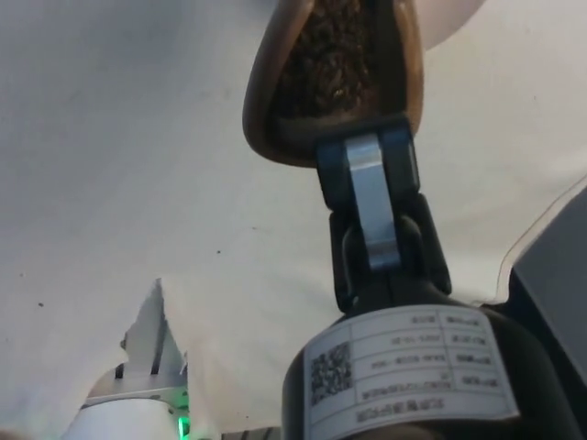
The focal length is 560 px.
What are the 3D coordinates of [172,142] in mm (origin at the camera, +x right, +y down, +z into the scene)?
(-91, -65, 414)

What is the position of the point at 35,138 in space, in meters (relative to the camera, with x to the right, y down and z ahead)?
(-0.177, -0.062, 0.383)

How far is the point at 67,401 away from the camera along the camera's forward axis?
0.637 meters

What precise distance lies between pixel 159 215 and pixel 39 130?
12.0 cm

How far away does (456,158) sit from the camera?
20.04 inches

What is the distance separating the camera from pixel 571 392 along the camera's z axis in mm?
1325

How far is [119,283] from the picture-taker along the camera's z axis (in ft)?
1.721

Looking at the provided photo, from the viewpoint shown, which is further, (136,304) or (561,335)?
(561,335)

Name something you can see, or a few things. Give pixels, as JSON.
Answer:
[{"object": "cup", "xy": [266, 119]}]

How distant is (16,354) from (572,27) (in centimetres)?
58.3

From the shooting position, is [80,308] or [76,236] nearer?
[76,236]

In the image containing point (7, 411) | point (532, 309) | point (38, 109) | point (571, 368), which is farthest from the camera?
point (532, 309)

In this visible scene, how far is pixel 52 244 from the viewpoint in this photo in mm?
463

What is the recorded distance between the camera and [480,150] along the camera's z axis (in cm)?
51.0

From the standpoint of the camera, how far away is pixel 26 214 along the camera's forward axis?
1.418ft

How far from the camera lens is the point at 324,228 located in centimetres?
53.9

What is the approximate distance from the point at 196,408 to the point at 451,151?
1.326 ft

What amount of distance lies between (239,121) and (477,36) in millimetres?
184
